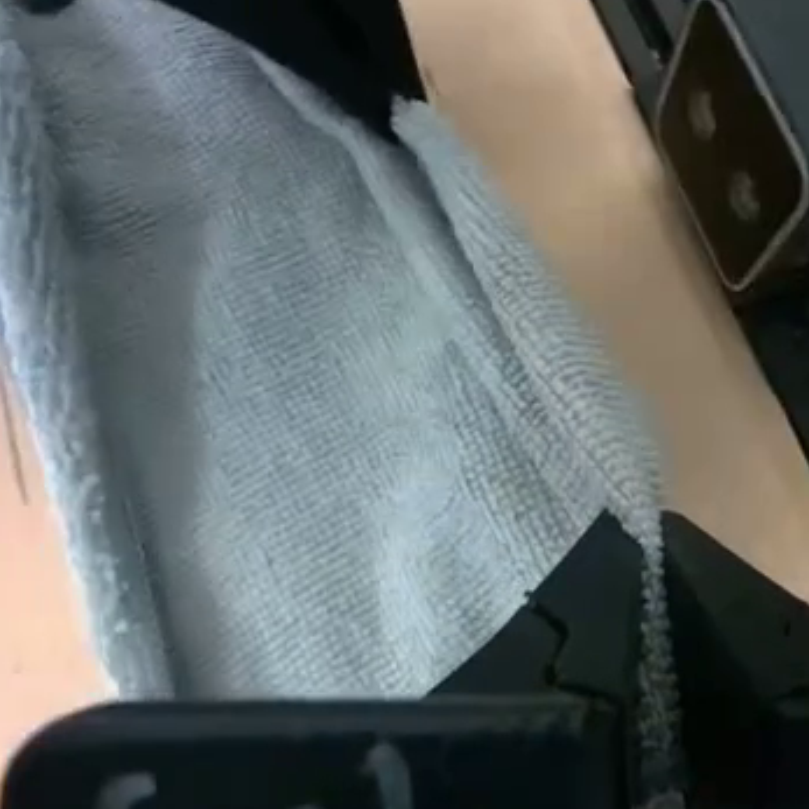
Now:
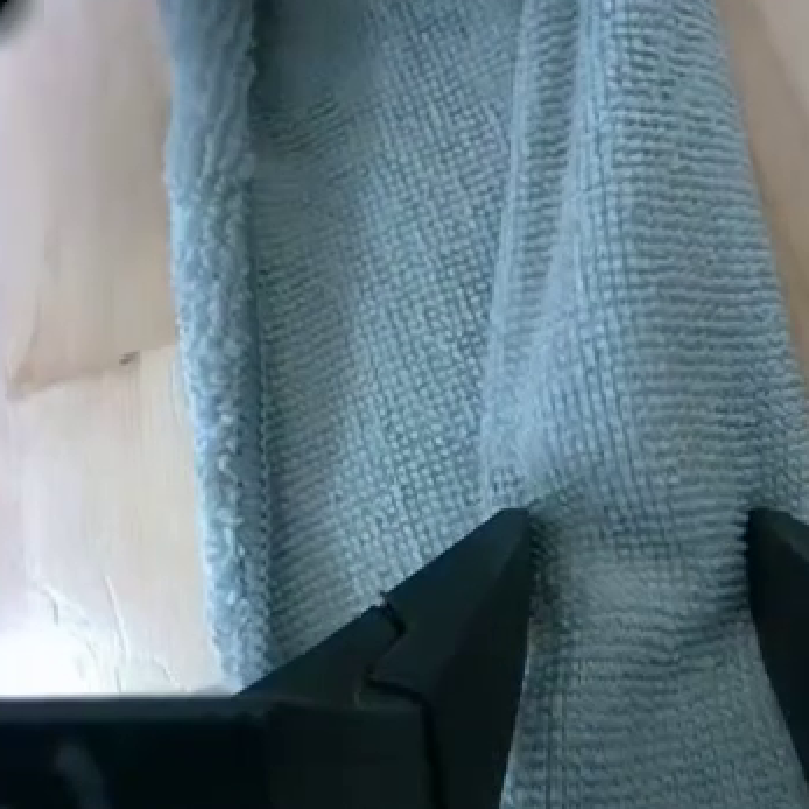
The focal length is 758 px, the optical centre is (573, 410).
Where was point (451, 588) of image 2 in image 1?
on the gripper
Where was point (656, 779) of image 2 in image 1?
out of view
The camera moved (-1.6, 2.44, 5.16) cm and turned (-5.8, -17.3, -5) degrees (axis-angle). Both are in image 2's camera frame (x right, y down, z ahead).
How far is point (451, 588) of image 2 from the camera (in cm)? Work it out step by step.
Match in image 1: it moves with the camera, so can't triangulate
Depth ≈ 7.9 cm
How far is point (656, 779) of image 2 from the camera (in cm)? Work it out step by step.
Match in image 1: out of view, so can't triangulate
Depth ≈ 10.4 cm
